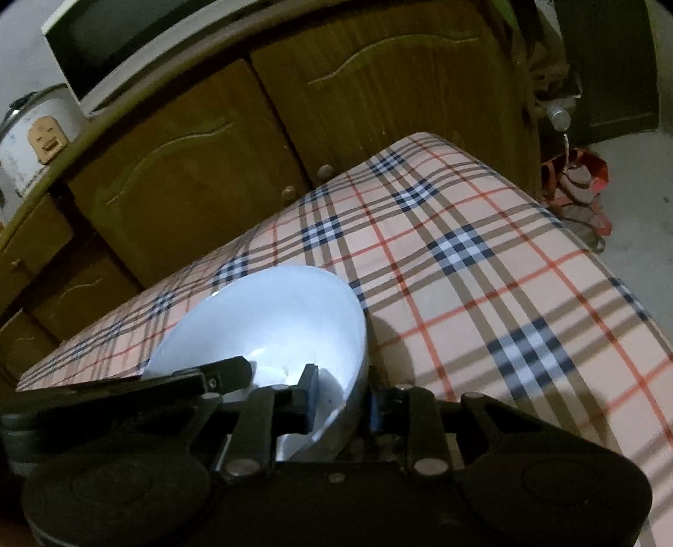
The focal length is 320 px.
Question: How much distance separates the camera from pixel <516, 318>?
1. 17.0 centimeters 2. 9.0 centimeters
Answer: 1

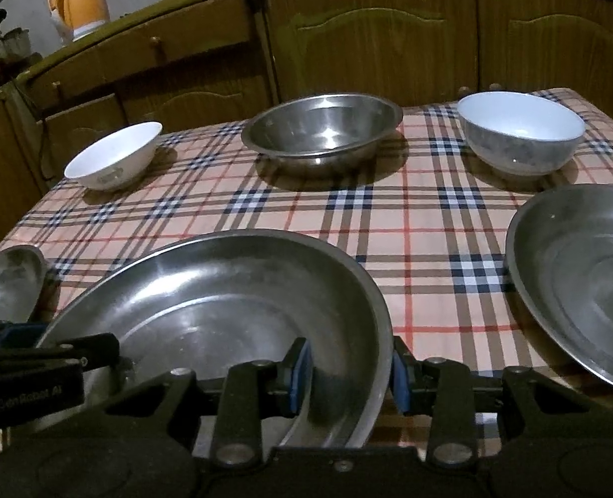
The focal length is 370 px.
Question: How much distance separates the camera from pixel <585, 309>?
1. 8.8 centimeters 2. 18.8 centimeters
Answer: 2

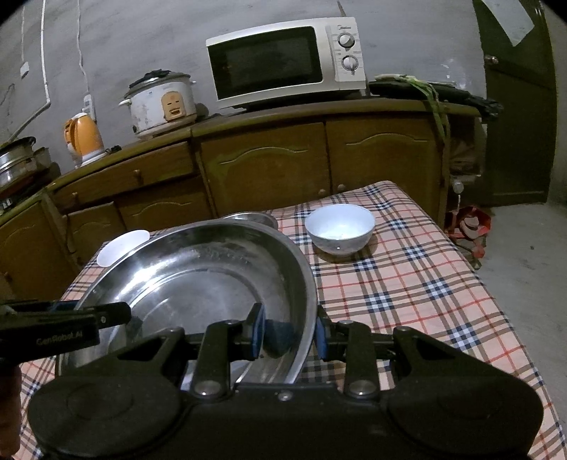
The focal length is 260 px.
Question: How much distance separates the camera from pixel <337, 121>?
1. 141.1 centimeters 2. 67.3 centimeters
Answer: 2

